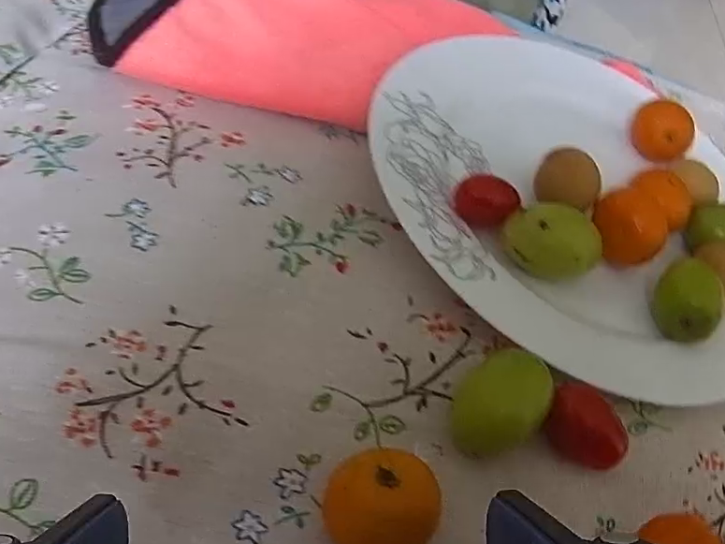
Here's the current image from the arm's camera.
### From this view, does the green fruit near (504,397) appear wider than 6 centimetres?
No.

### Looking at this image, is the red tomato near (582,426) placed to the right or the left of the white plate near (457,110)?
Right.

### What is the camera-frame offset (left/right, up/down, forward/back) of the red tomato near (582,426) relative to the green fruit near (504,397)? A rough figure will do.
Right 3 centimetres, down 1 centimetre and forward 0 centimetres.

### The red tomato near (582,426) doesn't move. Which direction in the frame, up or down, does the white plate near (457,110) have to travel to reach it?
Down.

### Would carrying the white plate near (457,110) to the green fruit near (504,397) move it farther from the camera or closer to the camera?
Closer.

